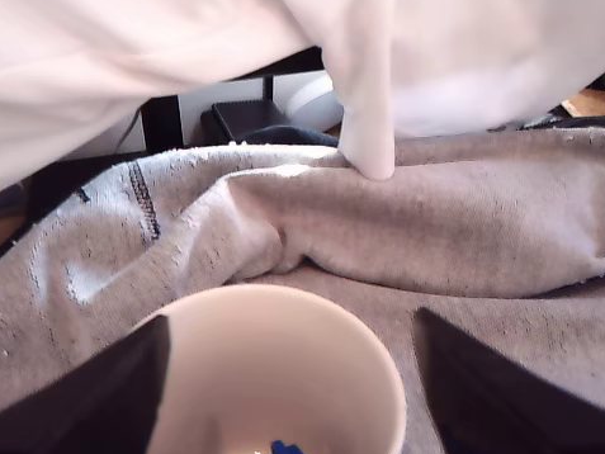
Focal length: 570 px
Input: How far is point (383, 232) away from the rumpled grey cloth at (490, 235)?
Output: About 2.0 in
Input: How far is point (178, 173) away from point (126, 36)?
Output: About 3.6 in
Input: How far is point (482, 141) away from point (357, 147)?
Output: About 3.8 in
